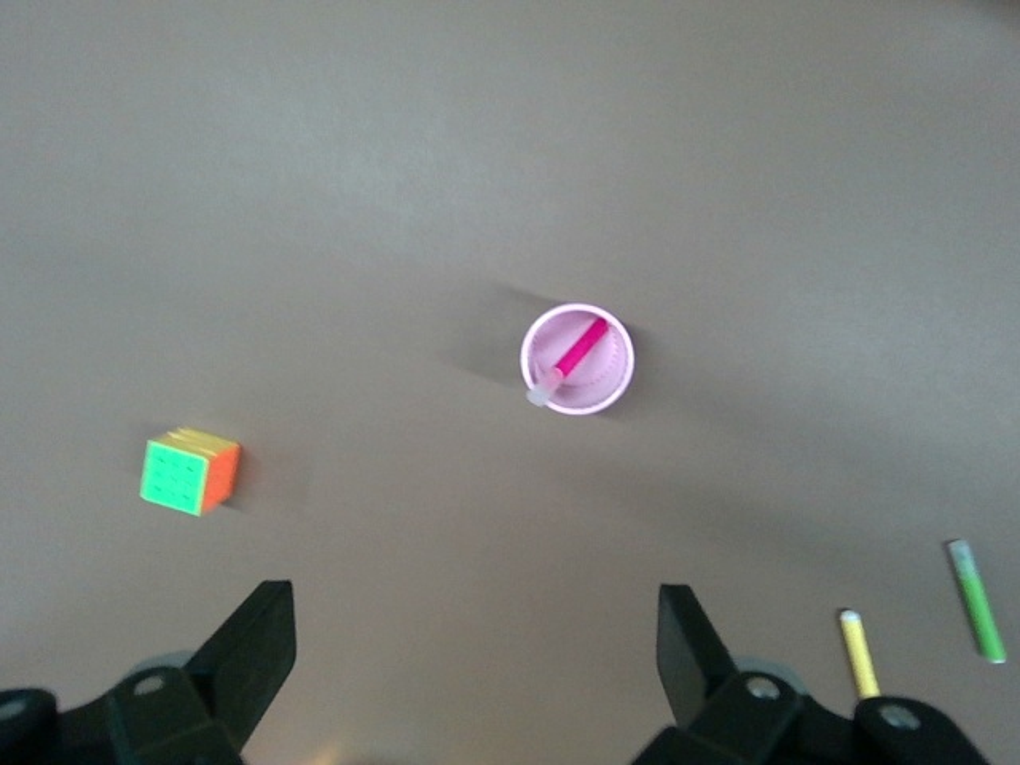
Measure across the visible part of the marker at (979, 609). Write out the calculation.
Physical span ≈ 13.0 cm
Endpoints: (957, 541), (996, 662)
Span in the image = √((996 - 957)² + (662 - 541)²) = 127 px
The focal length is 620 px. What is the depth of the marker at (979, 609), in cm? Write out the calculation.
Distance from the camera = focal length · physical span / span in the image = 620 · 13.0 / 127 = 63.5 cm
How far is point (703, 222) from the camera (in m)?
0.567
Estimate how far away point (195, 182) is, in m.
0.603
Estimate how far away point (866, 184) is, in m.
0.549
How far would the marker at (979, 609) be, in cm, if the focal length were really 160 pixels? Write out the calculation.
Distance from the camera = focal length · physical span / span in the image = 160 · 13.0 / 127 = 16.4 cm
